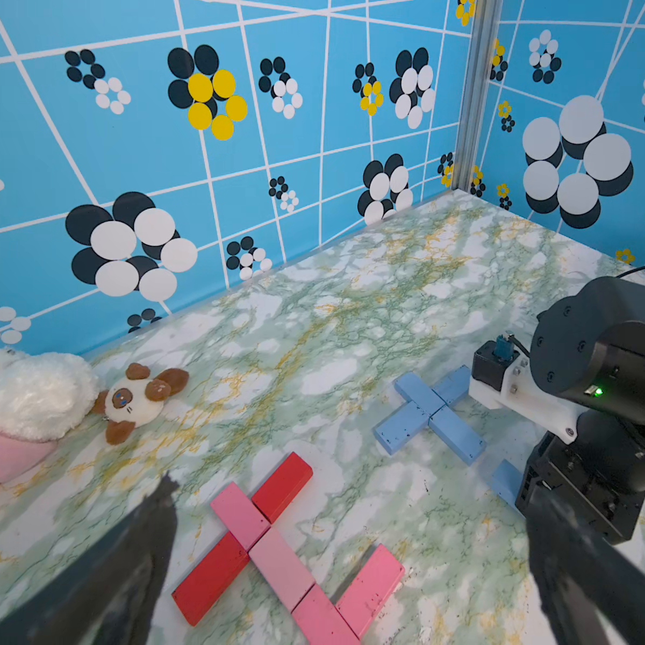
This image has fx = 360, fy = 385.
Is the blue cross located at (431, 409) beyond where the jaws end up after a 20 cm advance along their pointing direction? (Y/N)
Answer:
Y
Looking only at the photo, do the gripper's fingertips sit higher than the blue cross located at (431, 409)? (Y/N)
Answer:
N.
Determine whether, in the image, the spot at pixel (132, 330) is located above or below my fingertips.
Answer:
In the image, the spot at pixel (132, 330) is above the fingertips.
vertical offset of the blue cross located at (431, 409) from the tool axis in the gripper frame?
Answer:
The gripper should go 21.4 cm down.
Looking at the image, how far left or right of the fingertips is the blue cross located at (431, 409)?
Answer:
10.5 cm right, more or less.
